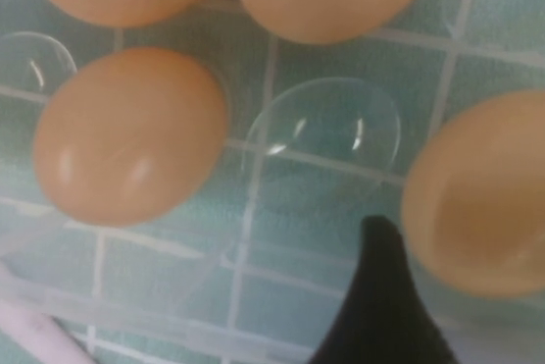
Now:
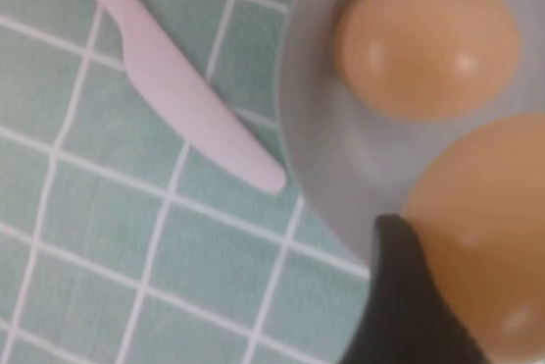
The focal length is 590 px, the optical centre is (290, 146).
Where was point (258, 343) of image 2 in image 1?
out of view
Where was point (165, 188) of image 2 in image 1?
out of view
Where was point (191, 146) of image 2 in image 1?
out of view
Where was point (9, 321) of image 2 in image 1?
out of view
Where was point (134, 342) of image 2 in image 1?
out of view
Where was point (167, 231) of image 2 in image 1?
out of view
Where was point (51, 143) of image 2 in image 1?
out of view
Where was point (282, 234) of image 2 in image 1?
out of view
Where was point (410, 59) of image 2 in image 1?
out of view
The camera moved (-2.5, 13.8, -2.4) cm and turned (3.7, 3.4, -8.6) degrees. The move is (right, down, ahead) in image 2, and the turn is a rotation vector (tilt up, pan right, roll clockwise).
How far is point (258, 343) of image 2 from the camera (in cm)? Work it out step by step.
Same point in image 1: out of view, so can't triangulate
Estimated depth ≈ 22.6 cm
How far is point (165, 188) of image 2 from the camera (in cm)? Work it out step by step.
Same point in image 1: out of view, so can't triangulate
Estimated depth ≈ 22.5 cm
